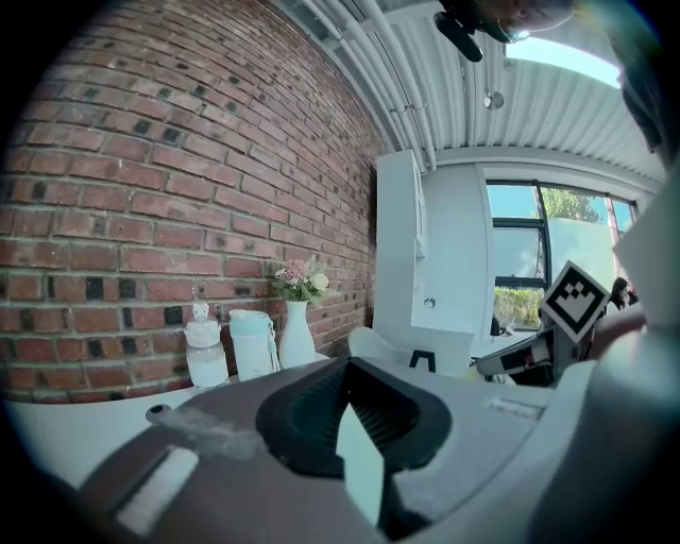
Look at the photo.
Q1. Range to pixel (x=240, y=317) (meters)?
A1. 0.297

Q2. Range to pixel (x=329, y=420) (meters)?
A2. 0.079

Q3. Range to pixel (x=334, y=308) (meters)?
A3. 0.748

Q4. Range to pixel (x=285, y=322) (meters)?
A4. 0.512

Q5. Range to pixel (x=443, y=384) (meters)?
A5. 0.062

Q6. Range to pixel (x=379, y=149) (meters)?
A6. 1.245

